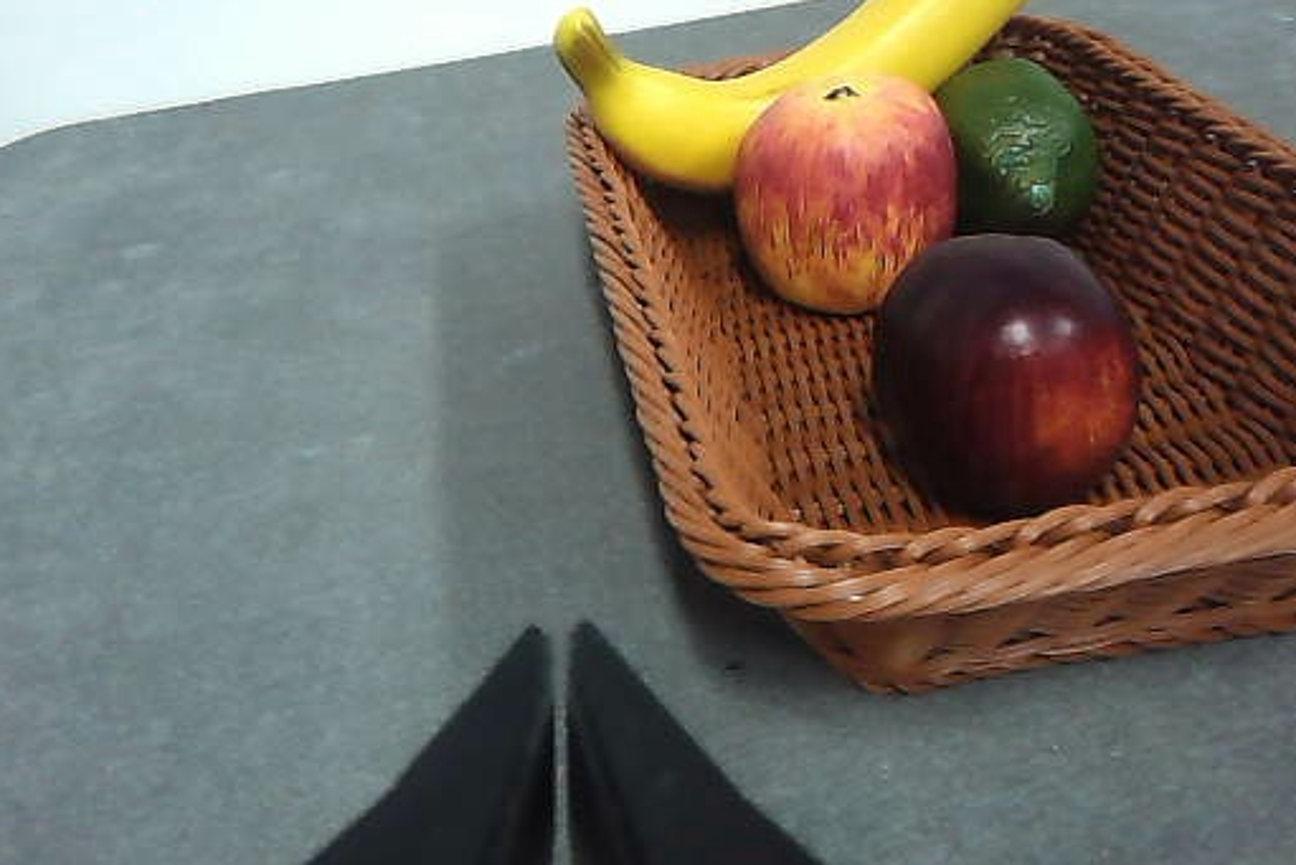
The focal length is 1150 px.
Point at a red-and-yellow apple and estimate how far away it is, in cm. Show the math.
Position in the image: (845, 191)
Endpoints: (829, 89), (866, 311)
Apparent size = sqrt((866 - 829)^2 + (311 - 89)^2) = 225 px
Actual size ≈ 7.0 cm
Distance = focal length * actual size / apparent size = 1150 * 7.0 / 225 = 35.8 cm
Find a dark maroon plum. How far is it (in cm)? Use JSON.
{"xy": [1003, 369], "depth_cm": 26.3}
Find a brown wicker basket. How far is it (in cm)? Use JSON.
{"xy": [952, 592], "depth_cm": 20.4}
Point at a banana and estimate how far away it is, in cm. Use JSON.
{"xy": [894, 31], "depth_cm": 40.2}
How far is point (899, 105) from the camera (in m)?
0.35
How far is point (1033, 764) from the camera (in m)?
0.24
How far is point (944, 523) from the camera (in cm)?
29.0
